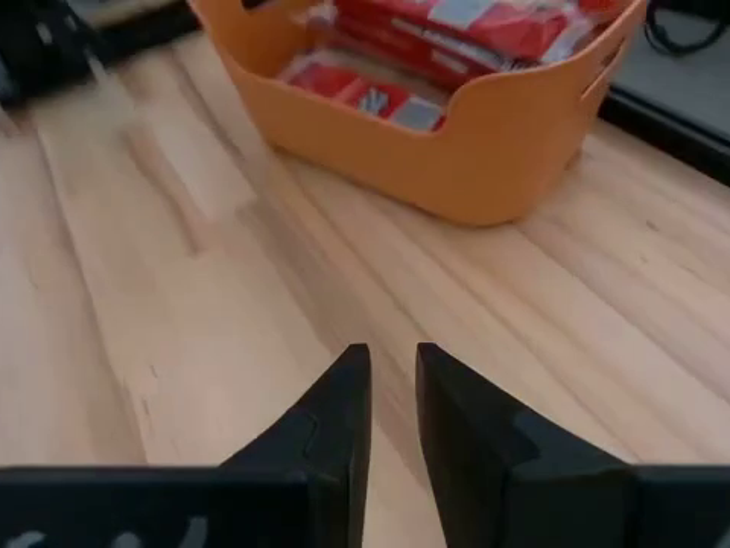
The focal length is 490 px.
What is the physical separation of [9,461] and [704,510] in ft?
0.99

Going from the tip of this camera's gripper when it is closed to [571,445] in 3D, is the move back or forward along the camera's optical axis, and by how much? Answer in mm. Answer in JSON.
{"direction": "back", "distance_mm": 46}

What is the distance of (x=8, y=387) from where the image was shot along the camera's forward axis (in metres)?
0.27

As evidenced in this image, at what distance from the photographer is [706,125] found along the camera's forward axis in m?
0.34

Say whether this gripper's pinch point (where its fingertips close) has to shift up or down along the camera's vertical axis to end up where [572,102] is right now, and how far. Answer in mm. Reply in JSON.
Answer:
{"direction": "up", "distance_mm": 109}

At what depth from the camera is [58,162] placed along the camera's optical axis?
0.41 meters

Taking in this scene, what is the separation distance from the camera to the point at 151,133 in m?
0.42

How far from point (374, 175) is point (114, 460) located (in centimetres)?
22.4

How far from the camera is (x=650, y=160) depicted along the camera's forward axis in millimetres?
348

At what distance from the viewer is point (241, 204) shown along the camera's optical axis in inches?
13.84

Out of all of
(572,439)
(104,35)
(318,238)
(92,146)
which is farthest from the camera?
(104,35)

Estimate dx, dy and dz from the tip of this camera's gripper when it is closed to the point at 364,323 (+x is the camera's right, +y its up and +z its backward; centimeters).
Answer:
(-0.8, -0.9, -17.2)

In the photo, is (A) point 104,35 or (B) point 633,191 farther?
(A) point 104,35

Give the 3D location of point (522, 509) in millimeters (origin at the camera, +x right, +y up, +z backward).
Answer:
(18, -27, -56)

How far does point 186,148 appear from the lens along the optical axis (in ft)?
1.31

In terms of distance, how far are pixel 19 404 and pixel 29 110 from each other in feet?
1.10

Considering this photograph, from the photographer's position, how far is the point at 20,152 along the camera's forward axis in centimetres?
42.3

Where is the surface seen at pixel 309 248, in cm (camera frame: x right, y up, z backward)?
(-3.6, 1.6, -32.0)

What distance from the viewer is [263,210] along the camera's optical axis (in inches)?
13.64

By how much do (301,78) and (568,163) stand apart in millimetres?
197

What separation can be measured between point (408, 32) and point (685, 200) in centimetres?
20.9

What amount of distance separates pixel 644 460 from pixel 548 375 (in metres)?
0.06

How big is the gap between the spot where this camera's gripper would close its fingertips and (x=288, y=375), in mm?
167

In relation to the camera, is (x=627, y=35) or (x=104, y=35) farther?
(x=104, y=35)

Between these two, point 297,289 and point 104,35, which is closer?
point 297,289

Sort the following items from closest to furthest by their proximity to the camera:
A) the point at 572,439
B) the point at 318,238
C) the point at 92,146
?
the point at 572,439 → the point at 318,238 → the point at 92,146

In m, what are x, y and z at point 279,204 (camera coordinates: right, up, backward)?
(-0.061, 0.049, -0.349)
